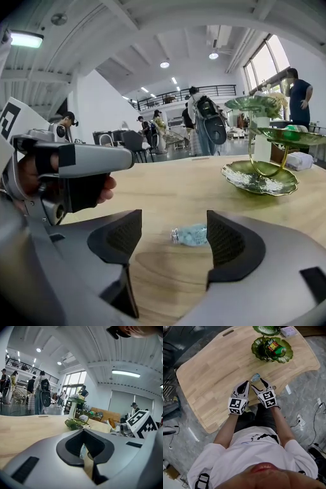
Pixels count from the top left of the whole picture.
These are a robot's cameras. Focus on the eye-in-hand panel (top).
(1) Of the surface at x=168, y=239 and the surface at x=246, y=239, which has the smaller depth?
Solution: the surface at x=246, y=239
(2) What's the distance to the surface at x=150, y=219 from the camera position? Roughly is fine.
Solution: 22 centimeters
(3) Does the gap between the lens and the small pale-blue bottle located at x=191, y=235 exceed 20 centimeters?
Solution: no
